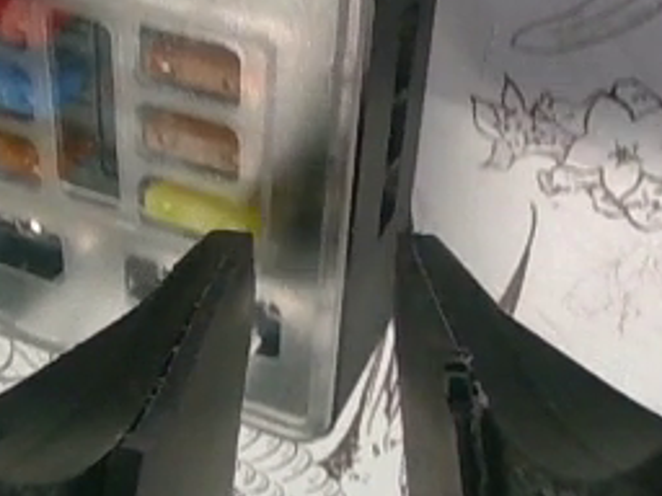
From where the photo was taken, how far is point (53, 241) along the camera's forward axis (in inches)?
6.72

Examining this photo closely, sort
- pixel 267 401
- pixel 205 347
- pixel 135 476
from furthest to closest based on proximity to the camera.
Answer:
pixel 267 401 > pixel 205 347 > pixel 135 476

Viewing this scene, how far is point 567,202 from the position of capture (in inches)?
6.70

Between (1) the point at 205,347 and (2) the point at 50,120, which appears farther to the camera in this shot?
(2) the point at 50,120

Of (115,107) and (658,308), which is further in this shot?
(658,308)

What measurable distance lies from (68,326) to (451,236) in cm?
6.9

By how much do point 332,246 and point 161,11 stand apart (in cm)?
4.1

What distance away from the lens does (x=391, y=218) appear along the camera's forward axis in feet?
0.550

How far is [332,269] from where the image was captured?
0.149m

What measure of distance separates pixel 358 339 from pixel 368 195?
3.0 cm

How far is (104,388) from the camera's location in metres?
0.087

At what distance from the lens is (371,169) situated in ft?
0.479

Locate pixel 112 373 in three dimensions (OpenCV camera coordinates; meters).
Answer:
(-0.019, 0.011, 0.091)

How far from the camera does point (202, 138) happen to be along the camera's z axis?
0.476 feet

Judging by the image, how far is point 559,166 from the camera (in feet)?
0.548

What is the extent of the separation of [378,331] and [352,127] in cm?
5.3

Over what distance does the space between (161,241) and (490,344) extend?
7.5cm

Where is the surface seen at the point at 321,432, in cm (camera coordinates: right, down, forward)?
(-0.1, 3.0, 17.2)

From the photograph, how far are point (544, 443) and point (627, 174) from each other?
0.318 ft

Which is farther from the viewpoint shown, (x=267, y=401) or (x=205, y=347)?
(x=267, y=401)

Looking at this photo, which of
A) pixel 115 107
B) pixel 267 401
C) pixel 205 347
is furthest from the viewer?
pixel 267 401

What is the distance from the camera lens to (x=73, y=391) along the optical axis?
86mm

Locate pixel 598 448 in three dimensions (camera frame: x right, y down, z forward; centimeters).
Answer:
(1.9, 1.4, 7.4)
